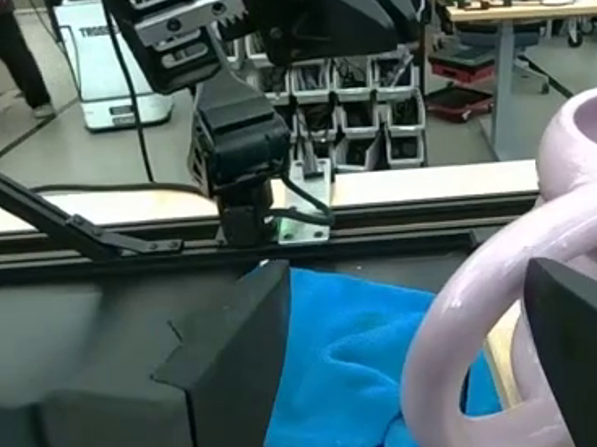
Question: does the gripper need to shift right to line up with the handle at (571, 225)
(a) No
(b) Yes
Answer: (b) Yes

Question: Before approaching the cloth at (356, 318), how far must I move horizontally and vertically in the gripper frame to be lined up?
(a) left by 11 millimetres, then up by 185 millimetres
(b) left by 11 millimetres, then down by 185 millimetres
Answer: (b) left by 11 millimetres, then down by 185 millimetres

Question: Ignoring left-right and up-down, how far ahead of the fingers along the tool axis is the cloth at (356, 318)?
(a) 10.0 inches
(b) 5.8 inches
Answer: (a) 10.0 inches

